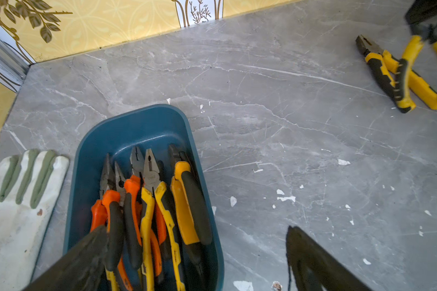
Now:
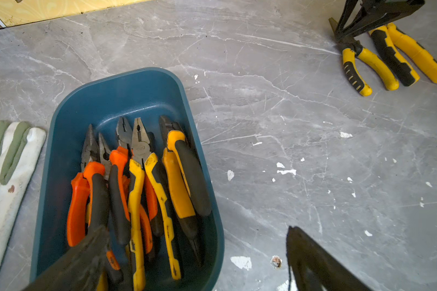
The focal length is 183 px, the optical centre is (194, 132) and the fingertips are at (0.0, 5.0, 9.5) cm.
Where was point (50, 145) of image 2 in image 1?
[75, 173]
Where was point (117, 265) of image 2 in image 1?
[130, 287]
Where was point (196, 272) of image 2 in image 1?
out of view
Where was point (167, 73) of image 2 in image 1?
[175, 109]
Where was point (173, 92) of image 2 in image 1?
[180, 125]
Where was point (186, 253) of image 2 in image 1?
[192, 277]
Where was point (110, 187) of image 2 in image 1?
[124, 213]
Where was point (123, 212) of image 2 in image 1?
[136, 237]
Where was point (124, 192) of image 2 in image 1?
[137, 218]
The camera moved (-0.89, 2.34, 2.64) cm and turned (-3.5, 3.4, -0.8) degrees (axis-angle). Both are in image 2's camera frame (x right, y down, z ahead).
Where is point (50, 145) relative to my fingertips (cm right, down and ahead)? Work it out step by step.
Match in image 1: (75, 173)
Lens distortion: small, but non-square pixels can throw off triangulation
Estimated depth ≈ 20.3 cm
Right of the camera = (x - centre x) × depth / focal length = (50 - 194) × 20.3 / 183 = -16.0 cm
Down from the camera = (y - centre y) × depth / focal length = (145 - 132) × 20.3 / 183 = 1.4 cm
From the fingertips = (right, down, depth) - fingertips = (-16.0, 1.4, 20.3) - (0.0, 5.0, 9.5) = (-16.0, -3.6, 10.8) cm
Between the fingers? no
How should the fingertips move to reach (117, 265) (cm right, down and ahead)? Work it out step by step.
Match in image 1: (130, 287)
Lens distortion: small
Without the rotation = (130, 287) rotated by (3.5, -3.4, 0.8) degrees = (119, 271)
Parallax in y = 271 - 265 = 6 px, too small to triangulate
Estimated depth ≈ 17.3 cm
Right of the camera ≈ -7.3 cm
Down from the camera ≈ 11.9 cm
From the fingertips = (right, down, depth) - fingertips = (-7.3, 11.9, 17.3) - (0.0, 5.0, 9.5) = (-7.3, 6.9, 7.8) cm
Between the fingers? no
